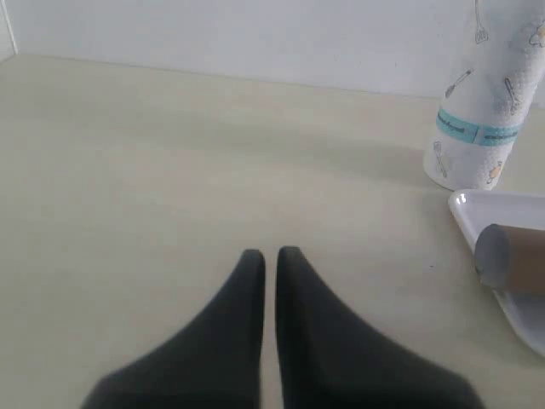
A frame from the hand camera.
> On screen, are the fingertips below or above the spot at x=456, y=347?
Above.
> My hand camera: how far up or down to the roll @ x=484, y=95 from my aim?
0.5 in up.
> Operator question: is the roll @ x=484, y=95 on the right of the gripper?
Yes.
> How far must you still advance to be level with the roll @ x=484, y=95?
11.6 in.
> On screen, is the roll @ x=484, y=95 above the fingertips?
Yes.
